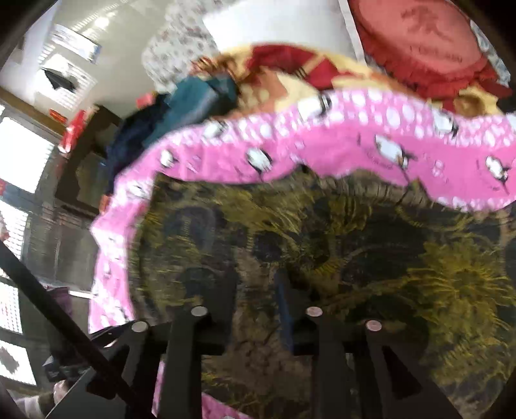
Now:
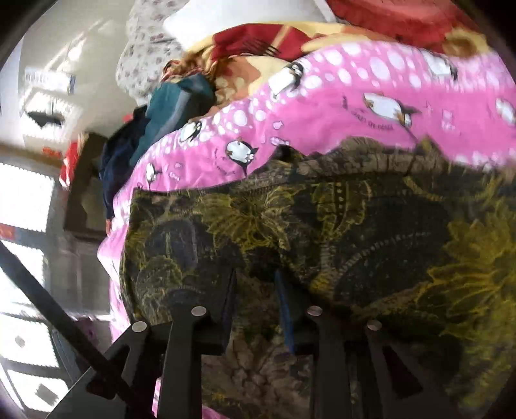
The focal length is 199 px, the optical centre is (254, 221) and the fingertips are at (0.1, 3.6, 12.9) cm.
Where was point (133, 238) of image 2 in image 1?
[150, 218]
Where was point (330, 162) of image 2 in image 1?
[343, 183]
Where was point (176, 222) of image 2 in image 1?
[196, 208]
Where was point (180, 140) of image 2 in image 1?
[203, 136]
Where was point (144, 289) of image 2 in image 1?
[157, 266]
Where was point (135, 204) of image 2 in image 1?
[157, 186]
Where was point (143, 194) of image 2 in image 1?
[165, 177]
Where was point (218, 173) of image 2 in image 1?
[235, 174]
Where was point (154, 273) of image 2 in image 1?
[169, 251]
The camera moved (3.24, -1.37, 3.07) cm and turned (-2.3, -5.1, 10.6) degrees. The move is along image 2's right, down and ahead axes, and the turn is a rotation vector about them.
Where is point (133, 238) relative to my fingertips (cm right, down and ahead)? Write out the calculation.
Match in image 1: (150, 218)
Lens distortion: too large to triangulate
Depth by eye ≈ 19.5 cm
Right of the camera ≈ -13.7 cm
Down from the camera ≈ 2.0 cm
From the fingertips = (right, down, depth) - fingertips = (-13.7, 2.0, 19.5) - (0.1, 3.6, 12.9) = (-13.8, -1.6, 6.6) cm
Between the fingers? no
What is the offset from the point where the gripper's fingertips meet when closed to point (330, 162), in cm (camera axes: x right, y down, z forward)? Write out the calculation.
Match in image 1: (343, 183)
Lens distortion: too large to triangulate
Depth by eye ≈ 11.2 cm
Right of the camera ≈ 4.7 cm
Down from the camera ≈ -3.6 cm
From the fingertips = (right, down, depth) - fingertips = (4.7, -3.6, 11.2) - (0.1, 3.6, 12.9) = (4.6, -7.2, -1.7) cm
Between the fingers? no
